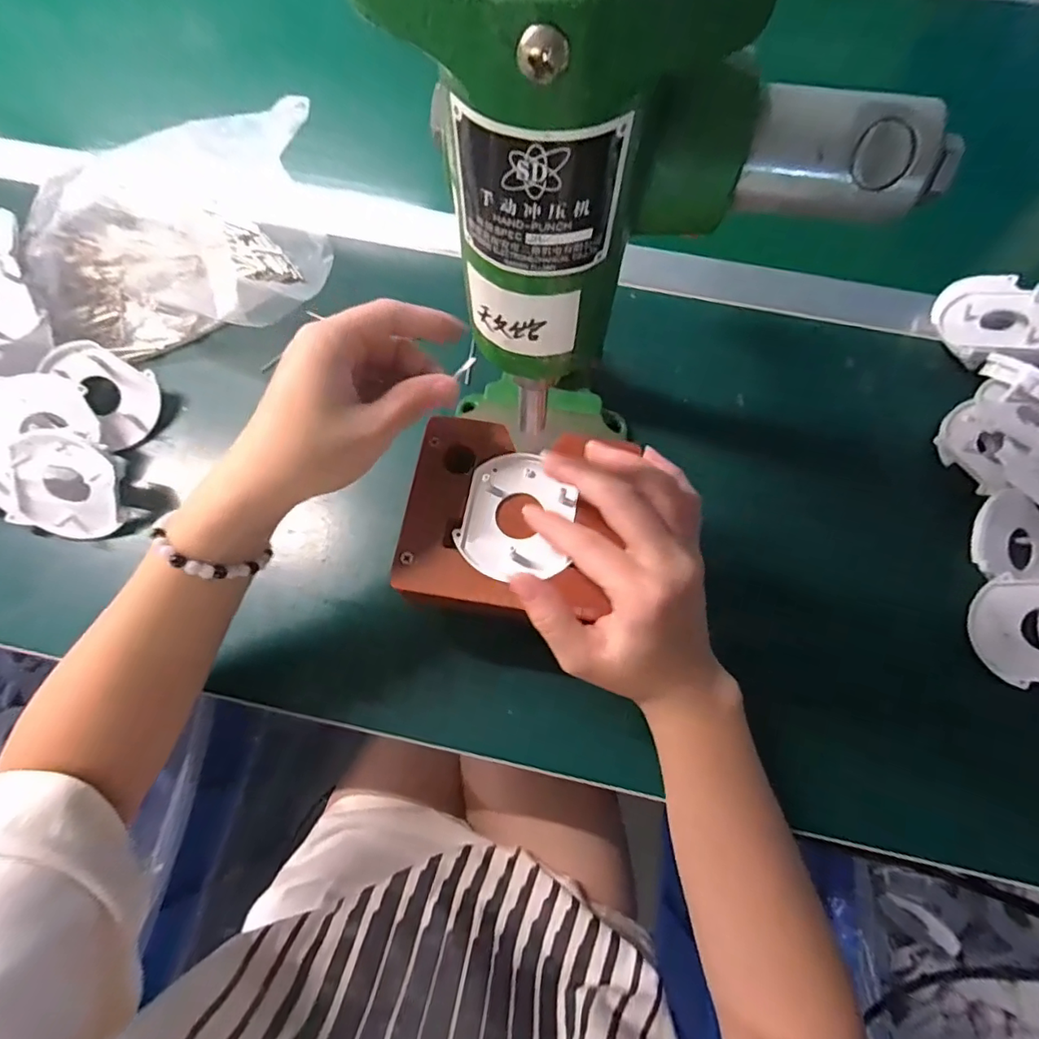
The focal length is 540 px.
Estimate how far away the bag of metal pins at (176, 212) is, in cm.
38.7
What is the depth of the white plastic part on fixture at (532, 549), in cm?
28.4
